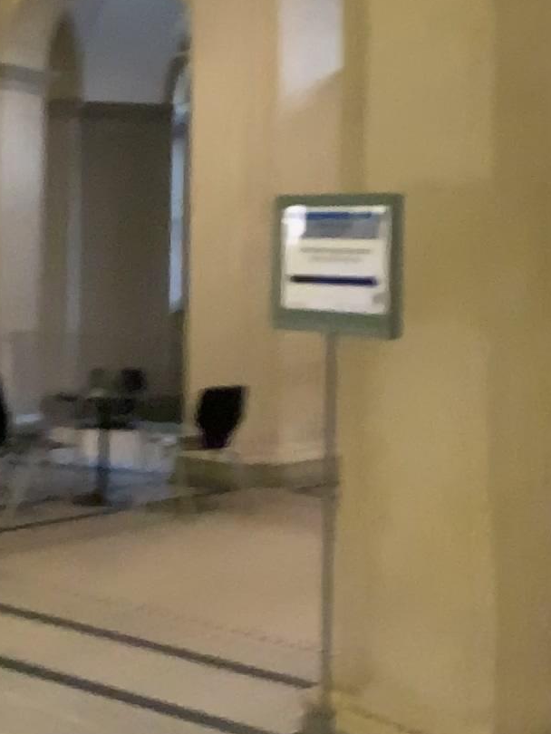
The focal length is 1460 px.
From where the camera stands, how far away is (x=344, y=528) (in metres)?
4.87

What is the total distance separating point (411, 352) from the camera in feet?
14.9

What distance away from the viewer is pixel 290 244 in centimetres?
424

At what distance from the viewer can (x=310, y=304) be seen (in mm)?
4204

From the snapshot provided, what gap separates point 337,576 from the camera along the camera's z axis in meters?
4.89

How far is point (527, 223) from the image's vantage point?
423 centimetres
